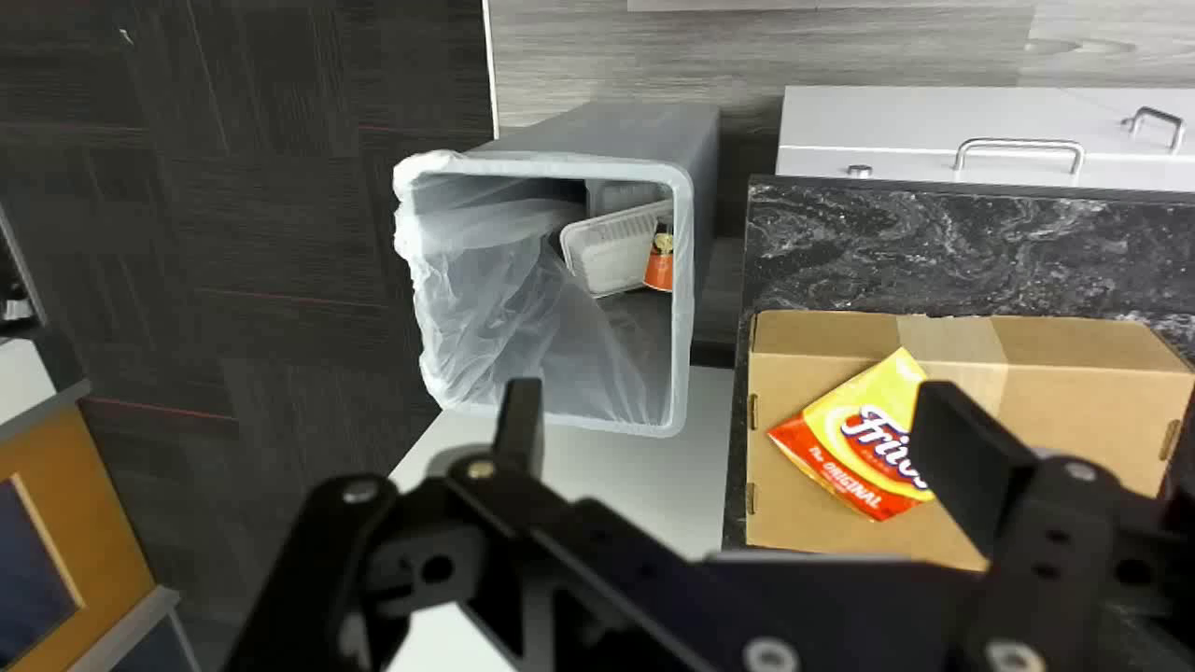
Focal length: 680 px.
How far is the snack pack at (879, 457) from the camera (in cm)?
55.4
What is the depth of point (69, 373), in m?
2.452
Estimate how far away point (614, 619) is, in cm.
8.1
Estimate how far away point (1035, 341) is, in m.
0.552
